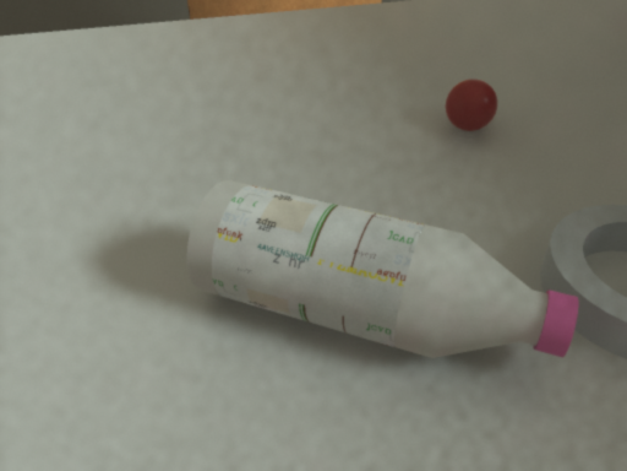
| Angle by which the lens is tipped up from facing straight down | 50 deg |
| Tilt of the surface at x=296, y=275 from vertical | 28 deg |
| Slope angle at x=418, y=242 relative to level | 5 deg |
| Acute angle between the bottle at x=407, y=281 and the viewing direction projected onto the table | 68 deg |
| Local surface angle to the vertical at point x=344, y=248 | 61 deg |
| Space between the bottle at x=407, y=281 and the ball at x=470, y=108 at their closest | 18.7 centimetres |
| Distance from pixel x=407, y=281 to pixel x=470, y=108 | 24.5 centimetres |
